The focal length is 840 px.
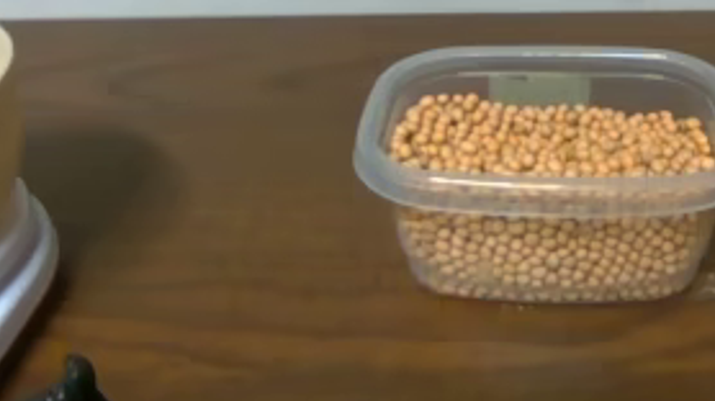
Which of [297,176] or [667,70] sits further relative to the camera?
[297,176]

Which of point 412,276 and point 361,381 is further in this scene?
point 412,276

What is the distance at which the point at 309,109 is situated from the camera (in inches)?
20.00

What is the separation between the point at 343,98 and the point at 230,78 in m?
0.082

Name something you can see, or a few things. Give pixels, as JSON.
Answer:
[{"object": "clear tub", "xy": [559, 181]}]

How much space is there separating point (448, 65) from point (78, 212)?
199mm

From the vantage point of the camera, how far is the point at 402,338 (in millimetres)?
343

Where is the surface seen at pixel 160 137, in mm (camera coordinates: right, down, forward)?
(-107, -37, 497)

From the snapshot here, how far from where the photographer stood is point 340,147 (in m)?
0.468

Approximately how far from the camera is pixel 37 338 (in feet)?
1.221

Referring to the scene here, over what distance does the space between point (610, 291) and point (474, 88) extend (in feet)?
0.384

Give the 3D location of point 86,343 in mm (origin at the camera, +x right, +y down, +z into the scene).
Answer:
(-106, 57, 365)

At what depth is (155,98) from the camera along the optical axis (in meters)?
0.537

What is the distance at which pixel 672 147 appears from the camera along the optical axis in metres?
0.339

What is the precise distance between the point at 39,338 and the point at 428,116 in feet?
0.600

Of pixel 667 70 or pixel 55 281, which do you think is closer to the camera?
pixel 667 70

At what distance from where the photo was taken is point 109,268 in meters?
0.404

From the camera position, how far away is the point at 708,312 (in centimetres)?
33.0
